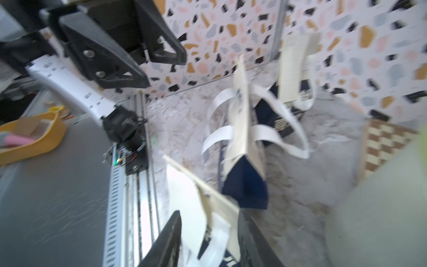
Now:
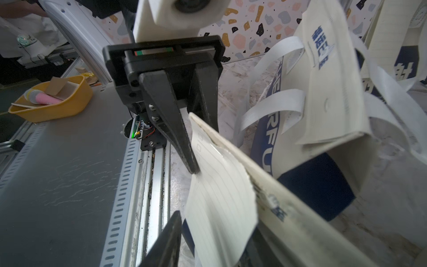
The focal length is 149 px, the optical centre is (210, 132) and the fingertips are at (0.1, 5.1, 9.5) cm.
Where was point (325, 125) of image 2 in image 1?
[236, 149]
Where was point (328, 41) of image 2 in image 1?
[242, 99]
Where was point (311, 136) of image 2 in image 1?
[233, 156]
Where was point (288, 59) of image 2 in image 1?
[230, 101]
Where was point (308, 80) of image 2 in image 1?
[235, 120]
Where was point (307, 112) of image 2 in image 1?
[234, 141]
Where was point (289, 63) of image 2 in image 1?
[230, 103]
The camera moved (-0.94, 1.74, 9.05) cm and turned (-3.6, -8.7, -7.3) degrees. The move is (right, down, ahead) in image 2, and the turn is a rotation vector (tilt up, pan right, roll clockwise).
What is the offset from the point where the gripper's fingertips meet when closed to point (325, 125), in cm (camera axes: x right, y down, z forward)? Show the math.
Match in image 1: (236, 149)
Lens distortion: small
Corrected for the turn = (236, 149) rotated by (3.6, 8.7, 7.3) degrees = (258, 145)
Disparity in x = 258 - 325 = -67 px
Pixels from centre = 258 - 210 = 48 px
Depth = (focal length * move right - pixels from centre * move ahead) / disparity = (149 * (-0.94) - 48 * 9.05) / (-67) = (-140.06 - 434.4) / (-67) = -574.46 / (-67) = 8.6 cm
Right of the camera = (x - centre x) * depth / focal length = (325 - 210) * 8.6 / 149 = 6.6 cm
Down from the camera = (y - centre y) * depth / focal length = (125 - 132) * 8.6 / 149 = -0.4 cm
Offset = (right, down, depth) - fingertips = (6.6, -0.4, 8.6) - (0.1, 5.1, 9.5) = (6.5, -5.5, -0.9) cm
Between the fingers? no
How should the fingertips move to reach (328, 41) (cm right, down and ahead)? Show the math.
Match in image 1: (242, 99)
Lens distortion: small
Corrected for the turn = (242, 99) rotated by (3.6, 8.7, 7.3) degrees = (272, 93)
Disparity in x = 272 - 328 = -56 px
Pixels from centre = 272 - 210 = 62 px
Depth = (focal length * move right - pixels from centre * move ahead) / disparity = (149 * (-0.94) - 62 * 9.05) / (-56) = (-140.06 - 561.1) / (-56) = -701.16 / (-56) = 12.5 cm
Right of the camera ~ 9.9 cm
Down from the camera ~ -7.1 cm
Offset = (right, down, depth) - fingertips = (9.9, -7.1, 12.5) - (0.1, 5.1, 9.5) = (9.8, -12.2, 3.0) cm
Between the fingers? no
